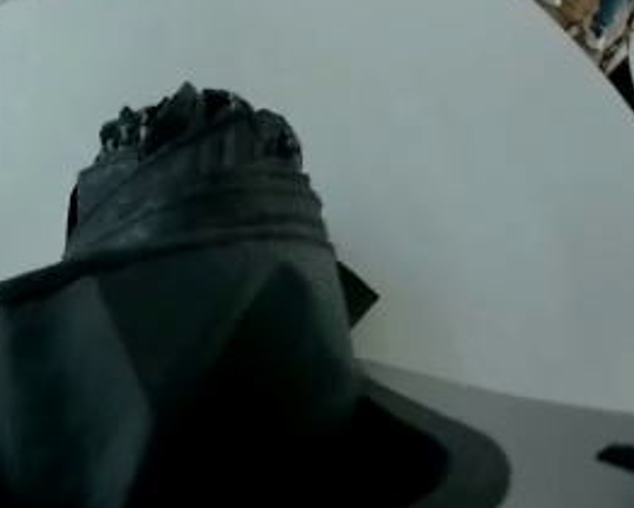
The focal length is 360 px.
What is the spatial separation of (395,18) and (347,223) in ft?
0.512

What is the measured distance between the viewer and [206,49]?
0.199 meters

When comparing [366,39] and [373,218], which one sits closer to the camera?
[373,218]

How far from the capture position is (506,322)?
5.27 inches

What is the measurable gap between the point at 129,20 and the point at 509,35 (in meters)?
0.269

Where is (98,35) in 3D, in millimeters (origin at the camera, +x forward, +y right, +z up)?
(212, -159, 169)

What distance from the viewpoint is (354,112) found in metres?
0.176

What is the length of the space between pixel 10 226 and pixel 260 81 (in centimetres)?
15.7

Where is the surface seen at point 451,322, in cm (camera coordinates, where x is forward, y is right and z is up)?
(13.4, 4.7, -2.4)

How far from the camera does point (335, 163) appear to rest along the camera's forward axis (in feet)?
0.532

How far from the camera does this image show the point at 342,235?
5.80 inches

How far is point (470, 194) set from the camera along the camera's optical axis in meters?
0.157

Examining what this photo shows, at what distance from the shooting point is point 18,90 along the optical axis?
186 millimetres

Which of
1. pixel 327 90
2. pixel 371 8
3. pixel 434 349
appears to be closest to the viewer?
pixel 434 349

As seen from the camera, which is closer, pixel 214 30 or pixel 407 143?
pixel 407 143

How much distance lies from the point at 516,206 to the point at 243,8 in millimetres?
210

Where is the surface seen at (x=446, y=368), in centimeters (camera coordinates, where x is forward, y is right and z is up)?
(12.8, 4.5, -3.9)

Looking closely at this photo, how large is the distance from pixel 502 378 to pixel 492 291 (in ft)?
0.101

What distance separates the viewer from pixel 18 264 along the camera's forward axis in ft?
0.434

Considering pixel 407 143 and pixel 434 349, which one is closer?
pixel 434 349

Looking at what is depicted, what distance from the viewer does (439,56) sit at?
196 mm

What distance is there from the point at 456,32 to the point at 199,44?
16.2cm

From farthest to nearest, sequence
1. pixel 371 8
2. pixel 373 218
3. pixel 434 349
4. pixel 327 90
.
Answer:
pixel 371 8 > pixel 327 90 > pixel 373 218 > pixel 434 349
